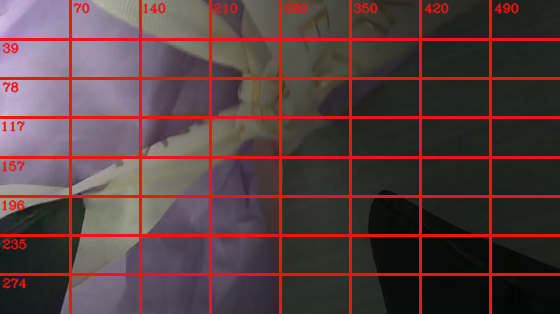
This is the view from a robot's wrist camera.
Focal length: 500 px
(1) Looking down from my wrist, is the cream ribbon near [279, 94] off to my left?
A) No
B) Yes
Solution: A)
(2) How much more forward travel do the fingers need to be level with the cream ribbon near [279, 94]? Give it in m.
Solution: 0.008m
